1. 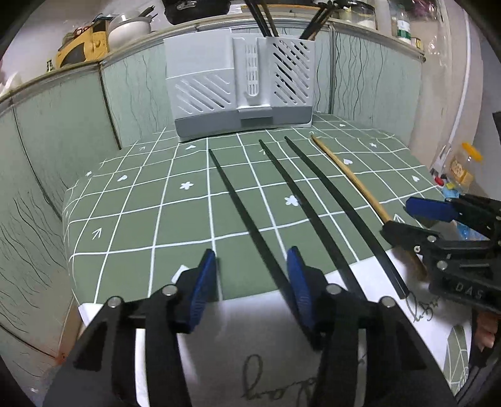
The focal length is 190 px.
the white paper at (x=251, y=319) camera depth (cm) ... 9.6
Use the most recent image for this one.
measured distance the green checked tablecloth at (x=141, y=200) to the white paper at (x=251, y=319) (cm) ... 15.9
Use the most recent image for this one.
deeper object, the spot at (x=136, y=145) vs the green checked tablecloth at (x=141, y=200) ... spot at (x=136, y=145)
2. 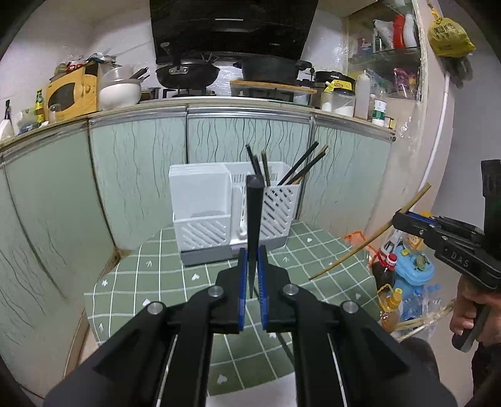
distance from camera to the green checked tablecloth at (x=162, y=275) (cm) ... 33.3
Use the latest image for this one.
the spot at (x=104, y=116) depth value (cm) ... 52.6
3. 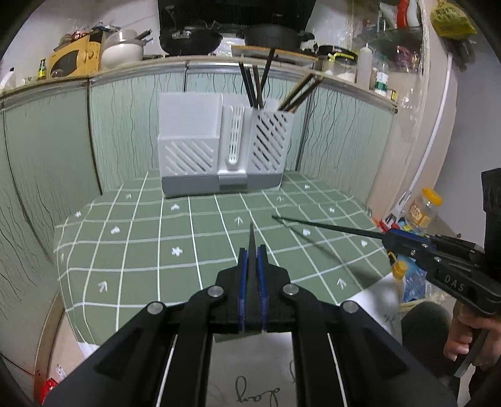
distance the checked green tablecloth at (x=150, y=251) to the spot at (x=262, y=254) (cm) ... 18.0
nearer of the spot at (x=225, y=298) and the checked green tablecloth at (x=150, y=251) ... spot at (x=225, y=298)
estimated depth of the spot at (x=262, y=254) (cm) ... 10.8
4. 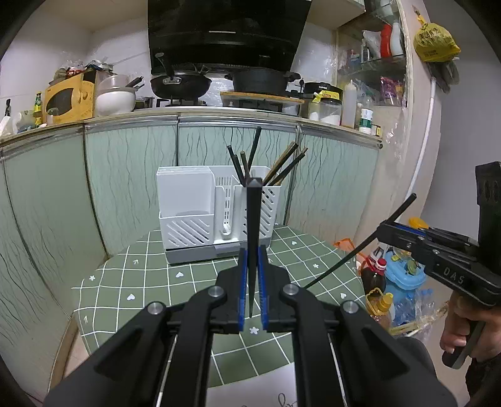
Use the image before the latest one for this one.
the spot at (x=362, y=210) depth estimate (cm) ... 36.8
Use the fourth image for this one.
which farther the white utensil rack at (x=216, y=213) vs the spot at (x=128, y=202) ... spot at (x=128, y=202)
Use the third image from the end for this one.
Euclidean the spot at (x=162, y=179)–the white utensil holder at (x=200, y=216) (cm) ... 44.2
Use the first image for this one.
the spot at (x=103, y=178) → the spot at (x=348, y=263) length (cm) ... 31.8
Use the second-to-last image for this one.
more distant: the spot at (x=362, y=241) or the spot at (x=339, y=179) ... spot at (x=339, y=179)
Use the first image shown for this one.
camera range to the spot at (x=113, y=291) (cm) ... 10.4
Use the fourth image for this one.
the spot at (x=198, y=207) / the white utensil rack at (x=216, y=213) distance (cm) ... 3.5
